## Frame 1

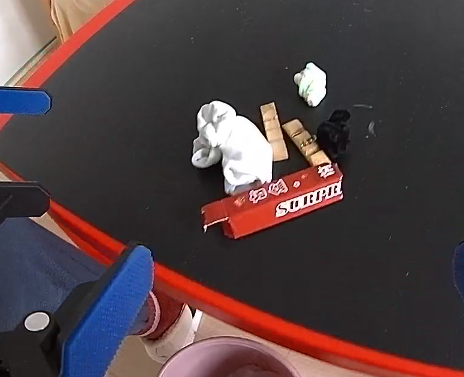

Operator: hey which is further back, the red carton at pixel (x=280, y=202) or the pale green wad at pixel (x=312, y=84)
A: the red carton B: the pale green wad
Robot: B
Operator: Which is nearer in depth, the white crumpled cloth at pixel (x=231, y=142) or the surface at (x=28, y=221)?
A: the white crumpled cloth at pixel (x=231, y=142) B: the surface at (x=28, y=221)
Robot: A
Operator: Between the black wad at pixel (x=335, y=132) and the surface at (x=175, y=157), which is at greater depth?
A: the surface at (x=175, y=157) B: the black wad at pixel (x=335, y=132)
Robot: A
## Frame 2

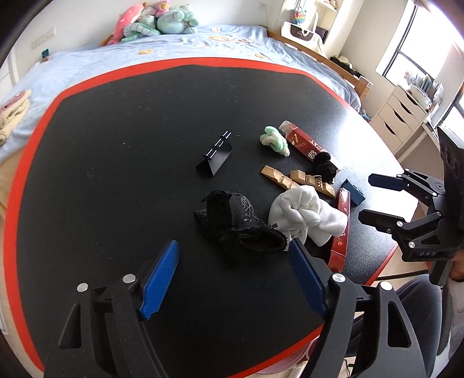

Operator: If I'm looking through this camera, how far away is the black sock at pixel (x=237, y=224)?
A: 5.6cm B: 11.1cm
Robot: B
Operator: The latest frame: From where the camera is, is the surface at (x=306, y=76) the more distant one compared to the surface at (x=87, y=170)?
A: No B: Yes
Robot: B
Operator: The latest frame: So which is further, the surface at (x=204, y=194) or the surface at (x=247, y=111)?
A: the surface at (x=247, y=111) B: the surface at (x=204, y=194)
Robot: A
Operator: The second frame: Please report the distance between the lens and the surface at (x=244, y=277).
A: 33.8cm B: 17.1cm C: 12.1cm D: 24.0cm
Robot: C
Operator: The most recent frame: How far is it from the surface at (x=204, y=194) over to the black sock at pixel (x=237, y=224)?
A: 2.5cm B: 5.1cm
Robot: B
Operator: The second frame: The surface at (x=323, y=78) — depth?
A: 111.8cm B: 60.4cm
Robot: B
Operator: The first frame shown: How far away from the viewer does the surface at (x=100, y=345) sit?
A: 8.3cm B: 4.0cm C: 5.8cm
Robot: A
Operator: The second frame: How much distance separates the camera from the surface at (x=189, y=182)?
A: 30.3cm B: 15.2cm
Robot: B
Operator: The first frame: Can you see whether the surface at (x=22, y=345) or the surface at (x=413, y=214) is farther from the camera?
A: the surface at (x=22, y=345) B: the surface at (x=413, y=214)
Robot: B
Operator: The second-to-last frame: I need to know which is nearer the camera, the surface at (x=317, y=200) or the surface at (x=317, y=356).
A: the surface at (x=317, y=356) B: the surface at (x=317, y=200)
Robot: A
